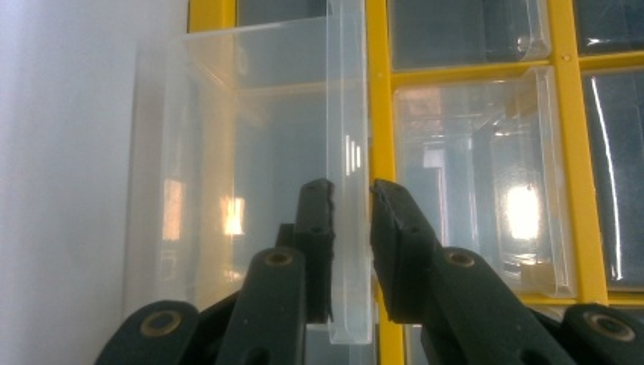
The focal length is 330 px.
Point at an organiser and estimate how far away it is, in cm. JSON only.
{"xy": [448, 32], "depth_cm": 19.0}
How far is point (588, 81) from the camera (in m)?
0.176
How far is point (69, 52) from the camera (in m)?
0.122
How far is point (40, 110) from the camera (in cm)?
11.0
